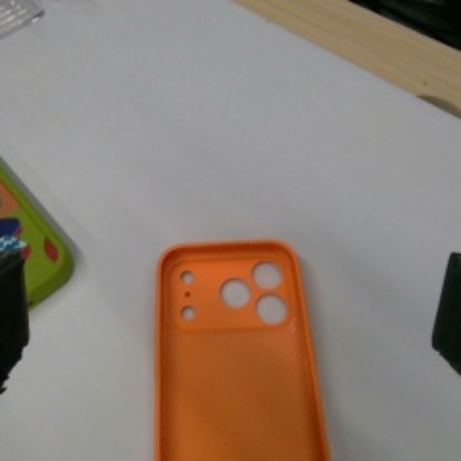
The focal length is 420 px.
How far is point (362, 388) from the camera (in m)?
0.195
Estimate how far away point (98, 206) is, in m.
0.261
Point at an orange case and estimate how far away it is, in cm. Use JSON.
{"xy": [239, 363], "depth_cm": 20.5}
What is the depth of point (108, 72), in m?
0.325
